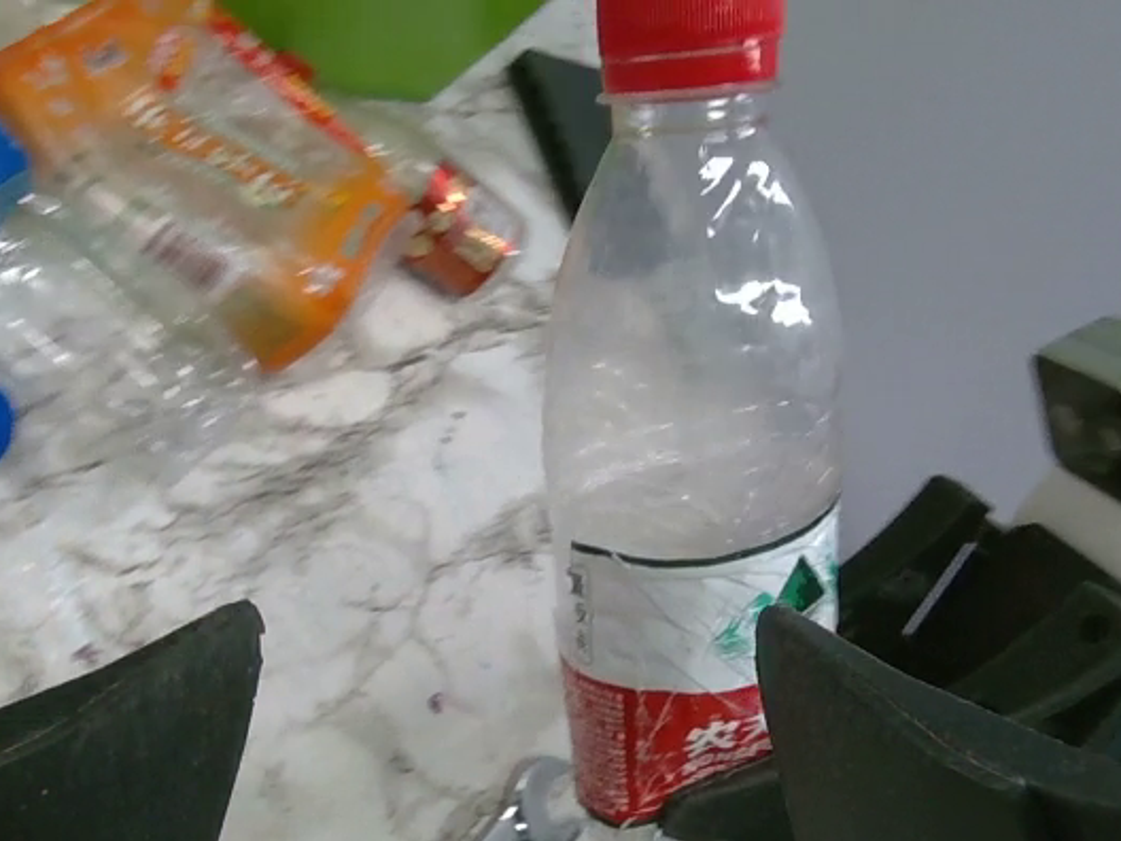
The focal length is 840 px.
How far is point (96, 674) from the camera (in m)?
0.108
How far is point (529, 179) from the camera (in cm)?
56.6
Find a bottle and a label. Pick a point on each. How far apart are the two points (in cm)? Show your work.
Bottle: pixel (691, 444), depth ≈ 16.0 cm
Label: pixel (657, 636), depth ≈ 17.7 cm
Difference in the image plane ≈ 3.9 cm
Depth difference = 17.7 − 16.0 = 1.7 cm
Total distance = √(difference in the image plane² + depth difference²) = √(3.9² + 1.7²) = 4.3 cm
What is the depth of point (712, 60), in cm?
13.7
